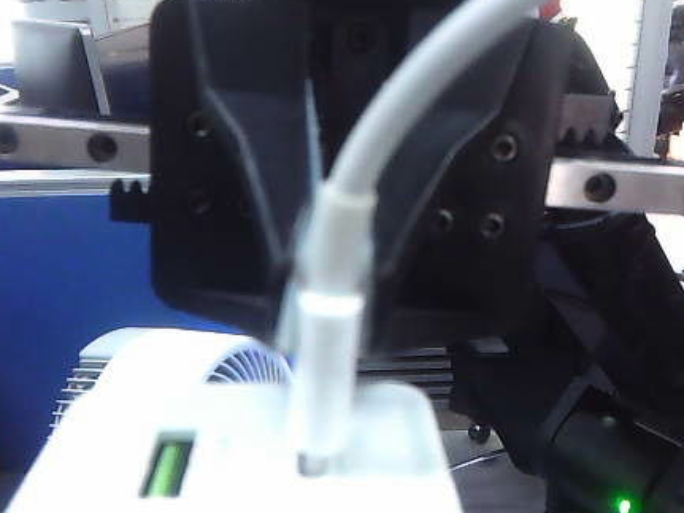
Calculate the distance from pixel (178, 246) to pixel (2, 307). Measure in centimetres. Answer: 78.4 centimetres
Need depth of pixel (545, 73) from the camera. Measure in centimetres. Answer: 12.9 centimetres
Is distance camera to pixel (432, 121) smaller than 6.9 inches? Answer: Yes
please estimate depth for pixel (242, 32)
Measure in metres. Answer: 0.127 metres
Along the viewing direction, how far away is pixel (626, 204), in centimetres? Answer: 14.9 centimetres
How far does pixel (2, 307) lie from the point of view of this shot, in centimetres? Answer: 83.4 centimetres
